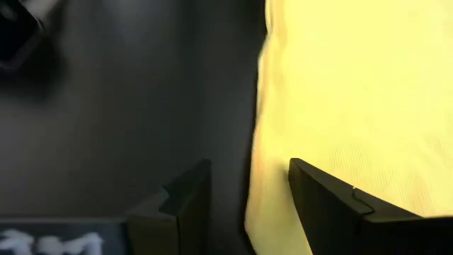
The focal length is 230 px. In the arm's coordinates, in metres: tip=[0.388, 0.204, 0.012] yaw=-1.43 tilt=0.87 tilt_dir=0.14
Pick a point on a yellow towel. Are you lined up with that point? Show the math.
Yellow towel: pixel (354, 107)
Going straight down, the gripper lands at: (247, 178)
Gap right in the image: about 0.069 m
Gap up in the image: about 0.046 m
Image right, in the arm's axes = (cos(yaw), sin(yaw)) = (cos(-1.43), sin(-1.43)) = (0.140, -0.990)
Image up, in the arm's axes = (-sin(yaw), cos(yaw)) = (0.990, 0.140)
Move = gap right * image right + gap up * image up = 0.069 * (0.140, -0.990) + 0.046 * (0.990, 0.140) = (0.055, -0.062) m
Target = tip + move = (0.388, 0.204) + (0.055, -0.062) = (0.443, 0.142) m
Distance to move = sqrt(0.055^2 + (-0.062)^2) = 0.083 m
Lined up (within 0.02 m)? 0.083 >= 0.02, so no
